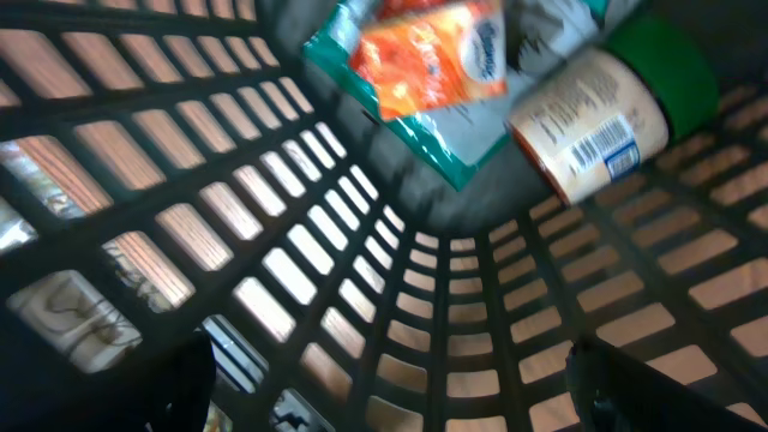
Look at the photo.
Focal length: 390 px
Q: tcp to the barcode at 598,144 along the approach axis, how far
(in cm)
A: The barcode at 598,144: 11.7 cm.
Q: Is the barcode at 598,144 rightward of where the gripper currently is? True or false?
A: True.
